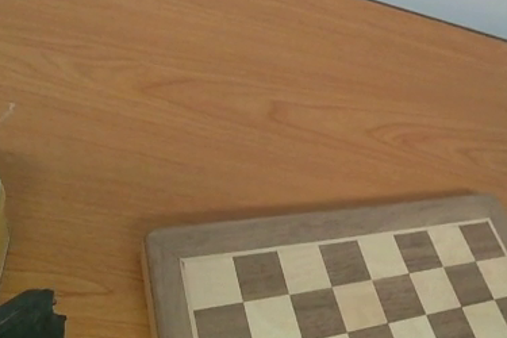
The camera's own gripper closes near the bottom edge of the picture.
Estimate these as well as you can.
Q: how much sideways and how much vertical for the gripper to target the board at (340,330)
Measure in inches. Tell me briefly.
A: About 1.2 in right and 6.9 in down.
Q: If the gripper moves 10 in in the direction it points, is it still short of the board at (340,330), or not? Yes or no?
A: No
